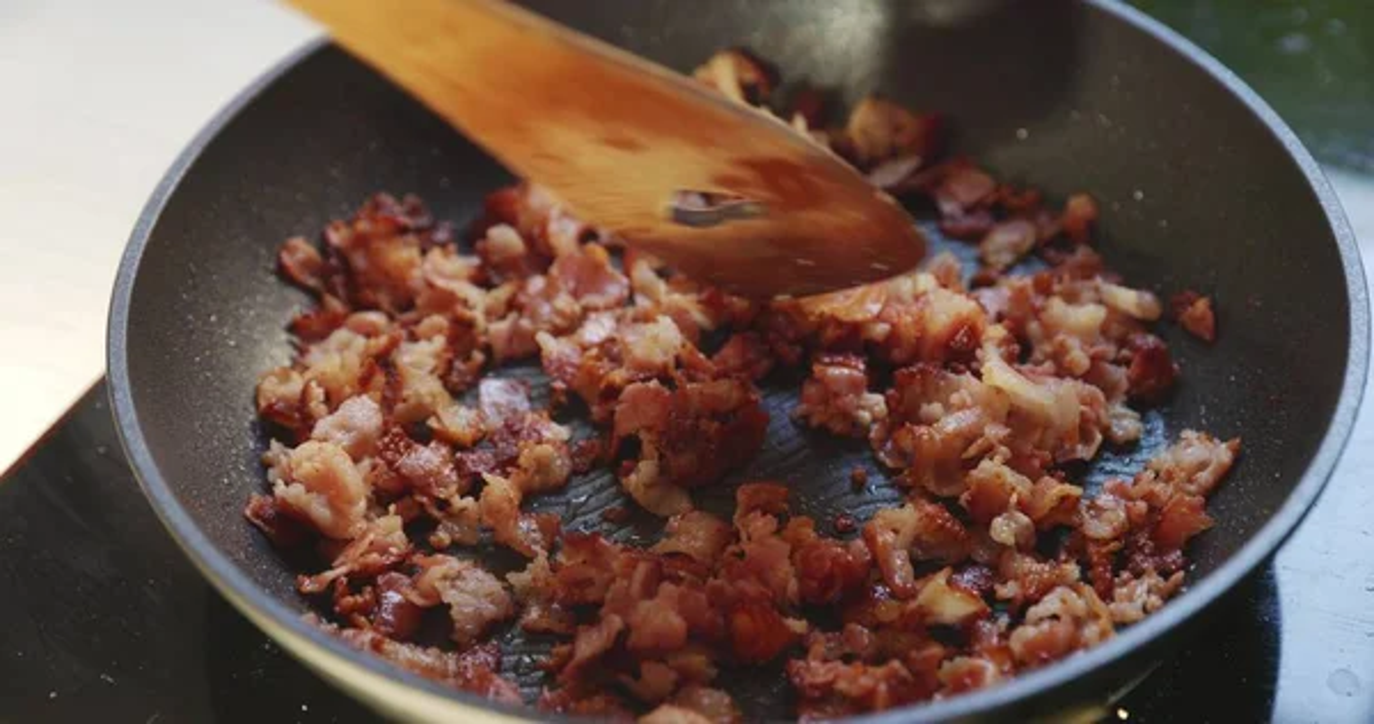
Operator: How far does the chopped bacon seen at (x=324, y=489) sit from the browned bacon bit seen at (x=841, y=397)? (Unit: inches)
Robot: The Euclidean distance from the browned bacon bit seen at (x=841, y=397) to the chopped bacon seen at (x=324, y=489) measures 4.3 inches.
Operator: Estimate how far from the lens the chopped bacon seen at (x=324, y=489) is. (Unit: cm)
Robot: The chopped bacon seen at (x=324, y=489) appears at a camera distance of 43.5 centimeters.
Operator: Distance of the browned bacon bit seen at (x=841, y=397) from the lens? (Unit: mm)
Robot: The browned bacon bit seen at (x=841, y=397) lies at roughly 455 millimeters from the camera.
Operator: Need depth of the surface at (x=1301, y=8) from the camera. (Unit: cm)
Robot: Relative to the camera, the surface at (x=1301, y=8) sits at a depth of 57.7 centimeters.
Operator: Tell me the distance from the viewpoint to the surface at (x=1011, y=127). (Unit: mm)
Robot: The surface at (x=1011, y=127) is at a depth of 513 millimeters.
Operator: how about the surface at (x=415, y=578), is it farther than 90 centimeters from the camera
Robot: No
